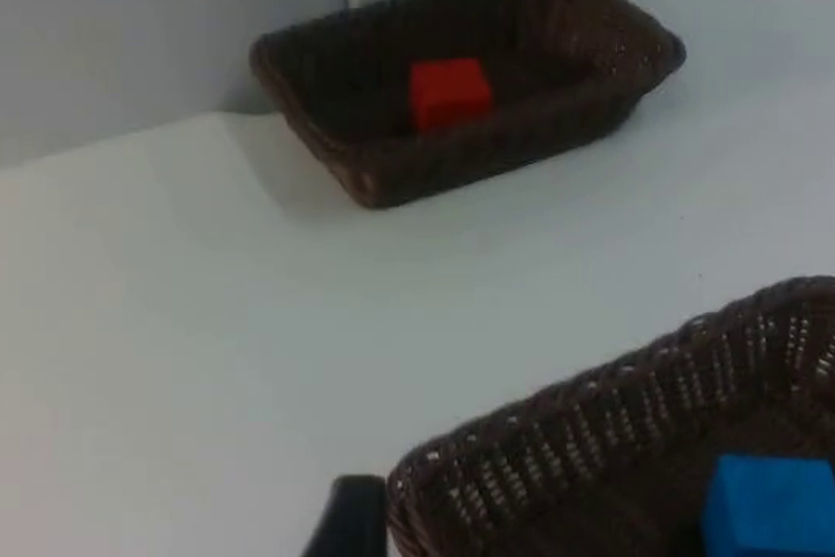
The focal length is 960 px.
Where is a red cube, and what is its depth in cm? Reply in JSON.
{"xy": [452, 92], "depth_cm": 68.8}
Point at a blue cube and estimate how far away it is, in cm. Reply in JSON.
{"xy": [778, 545], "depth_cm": 41.8}
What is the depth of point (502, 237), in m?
0.673
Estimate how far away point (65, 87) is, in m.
0.746
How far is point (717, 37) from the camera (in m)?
0.855
